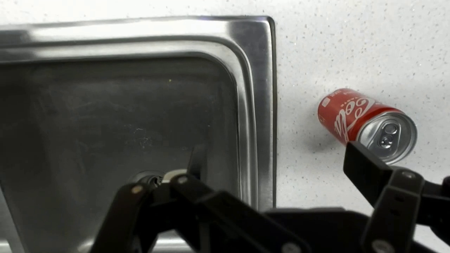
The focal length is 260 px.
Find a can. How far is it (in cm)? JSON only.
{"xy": [360, 119], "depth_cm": 23.5}
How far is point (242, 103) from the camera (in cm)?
33.1
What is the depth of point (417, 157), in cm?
34.9
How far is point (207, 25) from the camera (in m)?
0.299
